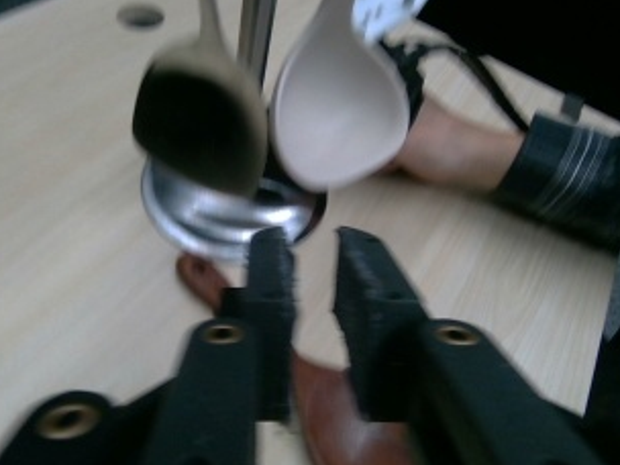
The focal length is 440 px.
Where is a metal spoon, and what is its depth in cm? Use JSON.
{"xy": [198, 119], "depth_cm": 23.3}
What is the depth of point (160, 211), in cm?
33.0
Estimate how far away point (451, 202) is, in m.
0.39
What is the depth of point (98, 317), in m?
0.28
